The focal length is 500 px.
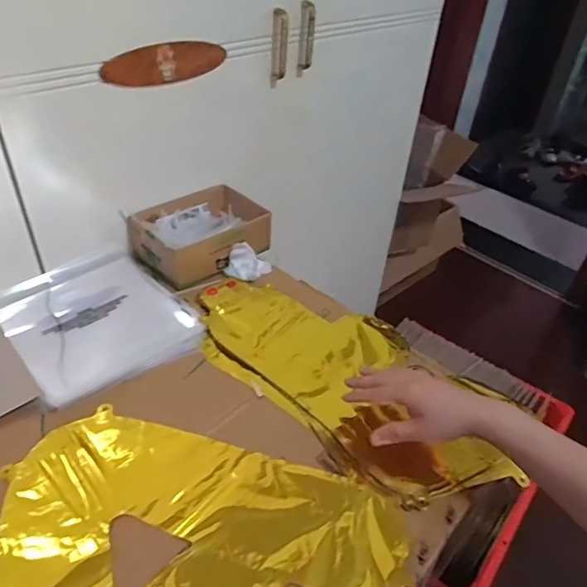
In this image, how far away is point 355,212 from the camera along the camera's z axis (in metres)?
1.447

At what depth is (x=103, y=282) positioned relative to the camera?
69.6 centimetres

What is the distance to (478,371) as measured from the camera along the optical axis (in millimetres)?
994

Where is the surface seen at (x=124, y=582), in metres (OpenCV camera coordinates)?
(-0.141, 0.242, 0.416)

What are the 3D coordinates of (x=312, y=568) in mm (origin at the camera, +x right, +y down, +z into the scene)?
(17, 243, 441)

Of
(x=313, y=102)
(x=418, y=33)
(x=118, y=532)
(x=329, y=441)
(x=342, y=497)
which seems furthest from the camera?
(x=313, y=102)

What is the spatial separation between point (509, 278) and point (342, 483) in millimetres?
1784

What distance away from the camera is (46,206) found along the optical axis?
2.146 ft

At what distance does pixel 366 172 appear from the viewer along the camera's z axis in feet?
4.512

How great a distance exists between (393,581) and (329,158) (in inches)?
44.62

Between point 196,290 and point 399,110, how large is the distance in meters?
0.815

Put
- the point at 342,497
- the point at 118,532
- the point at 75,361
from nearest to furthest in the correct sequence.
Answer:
the point at 118,532, the point at 342,497, the point at 75,361

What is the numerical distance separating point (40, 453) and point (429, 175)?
4.981 feet

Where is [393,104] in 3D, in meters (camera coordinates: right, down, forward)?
(0.253, -0.477, 1.258)

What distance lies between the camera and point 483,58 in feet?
7.830

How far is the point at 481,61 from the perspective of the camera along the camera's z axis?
239.1 centimetres

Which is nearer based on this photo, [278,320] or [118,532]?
[118,532]

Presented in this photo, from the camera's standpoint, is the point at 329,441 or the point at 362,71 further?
the point at 362,71

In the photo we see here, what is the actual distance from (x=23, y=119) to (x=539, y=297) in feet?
6.275

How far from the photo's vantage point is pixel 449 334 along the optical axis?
2156mm

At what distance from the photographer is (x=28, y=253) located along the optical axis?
0.661 metres

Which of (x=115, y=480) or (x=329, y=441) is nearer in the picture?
(x=115, y=480)

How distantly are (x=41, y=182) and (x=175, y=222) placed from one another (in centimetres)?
21.2
